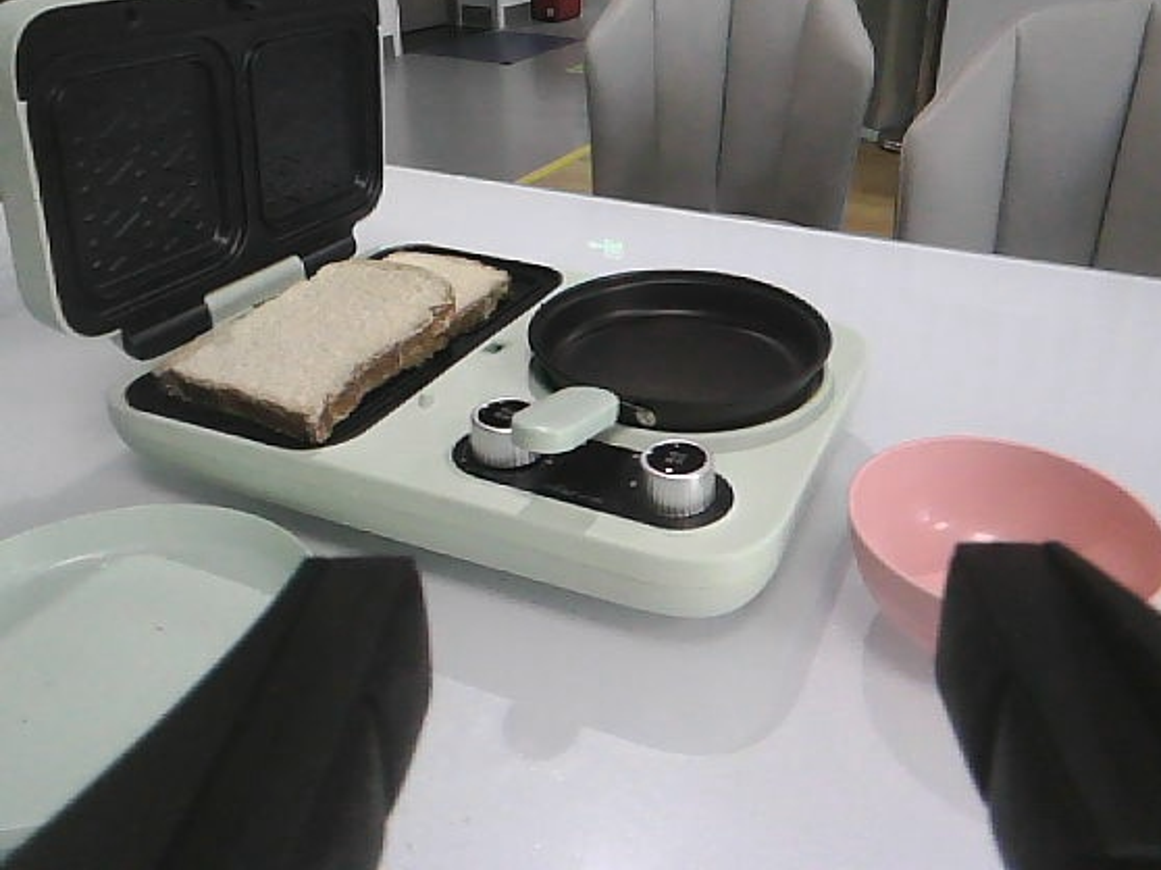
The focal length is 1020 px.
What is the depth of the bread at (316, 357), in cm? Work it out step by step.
Real size: about 13.1 cm
Edge pixels: (224, 409), (449, 284)
Apparent size = sqrt((449 - 224)^2 + (409 - 284)^2) = 257 px
Distance from the camera = focal length * real size / apparent size = 1020 * 13.1 / 257 = 52.0 cm
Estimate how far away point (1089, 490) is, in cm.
47.2
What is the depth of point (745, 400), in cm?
48.9
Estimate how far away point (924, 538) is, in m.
0.481
